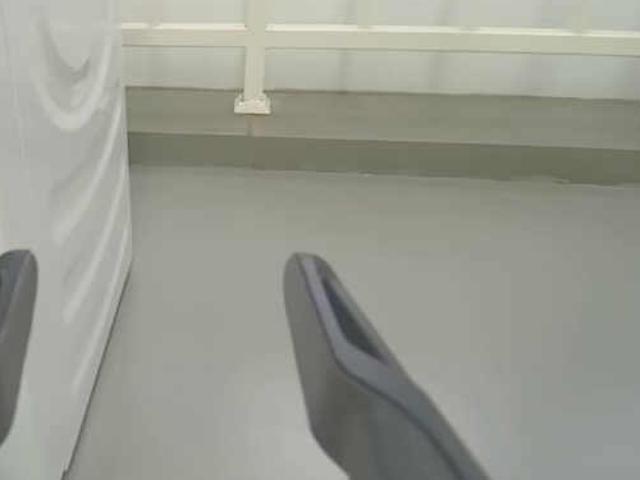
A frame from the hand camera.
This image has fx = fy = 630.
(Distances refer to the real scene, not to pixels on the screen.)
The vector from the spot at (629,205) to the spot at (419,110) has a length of 0.40 m.
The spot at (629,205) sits 1.25 m from the camera.
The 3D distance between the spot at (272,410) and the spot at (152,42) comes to 0.84 m.
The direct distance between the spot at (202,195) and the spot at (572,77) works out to 0.84 m.
